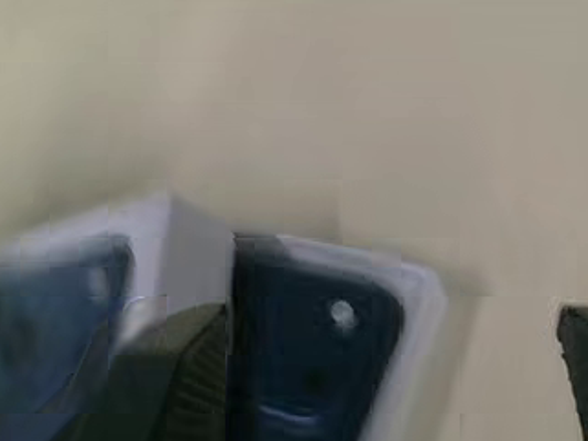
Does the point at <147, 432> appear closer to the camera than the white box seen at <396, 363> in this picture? yes
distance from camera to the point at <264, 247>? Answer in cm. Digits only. 20.6
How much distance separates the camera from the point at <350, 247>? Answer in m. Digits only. 0.198
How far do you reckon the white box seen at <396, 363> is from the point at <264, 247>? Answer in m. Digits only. 0.053
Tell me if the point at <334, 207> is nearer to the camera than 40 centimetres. yes
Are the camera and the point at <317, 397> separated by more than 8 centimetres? yes
